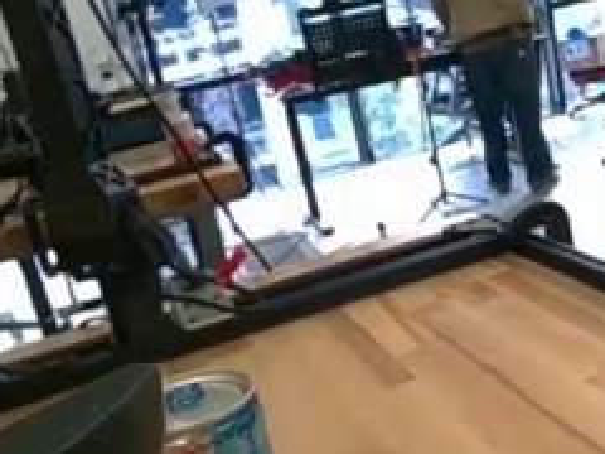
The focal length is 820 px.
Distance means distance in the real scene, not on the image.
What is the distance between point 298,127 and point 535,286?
3.215 m

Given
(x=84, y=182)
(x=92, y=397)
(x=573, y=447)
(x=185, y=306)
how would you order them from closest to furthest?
(x=92, y=397)
(x=573, y=447)
(x=84, y=182)
(x=185, y=306)

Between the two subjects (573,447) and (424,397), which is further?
(424,397)

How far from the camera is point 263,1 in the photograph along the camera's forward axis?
13.871ft

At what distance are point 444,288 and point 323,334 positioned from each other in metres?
0.125

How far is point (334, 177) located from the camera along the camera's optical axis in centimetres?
436.8

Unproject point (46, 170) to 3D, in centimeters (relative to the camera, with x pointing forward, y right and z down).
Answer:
(71.9, -21.2, -4.6)

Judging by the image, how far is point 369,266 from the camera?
0.839 metres

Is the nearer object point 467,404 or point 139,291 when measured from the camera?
point 467,404

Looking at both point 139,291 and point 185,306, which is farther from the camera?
point 185,306

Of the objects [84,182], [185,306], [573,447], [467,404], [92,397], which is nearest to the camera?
[92,397]

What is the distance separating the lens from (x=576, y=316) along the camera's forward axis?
0.632 metres

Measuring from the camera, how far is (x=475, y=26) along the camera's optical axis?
3.507m

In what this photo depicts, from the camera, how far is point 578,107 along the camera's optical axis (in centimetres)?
451.2

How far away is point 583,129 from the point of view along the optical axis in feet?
14.741

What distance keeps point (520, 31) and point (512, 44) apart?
0.063 m

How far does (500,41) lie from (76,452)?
11.879ft

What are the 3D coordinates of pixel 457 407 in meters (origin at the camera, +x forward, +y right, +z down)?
(0.538, 0.105, 0.121)

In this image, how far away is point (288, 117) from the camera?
3828 millimetres

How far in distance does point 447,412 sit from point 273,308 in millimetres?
277

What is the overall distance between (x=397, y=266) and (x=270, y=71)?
3.141 metres

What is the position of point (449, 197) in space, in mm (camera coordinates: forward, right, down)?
(3602, 659, -127)

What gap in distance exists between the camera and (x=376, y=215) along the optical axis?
3.502 metres
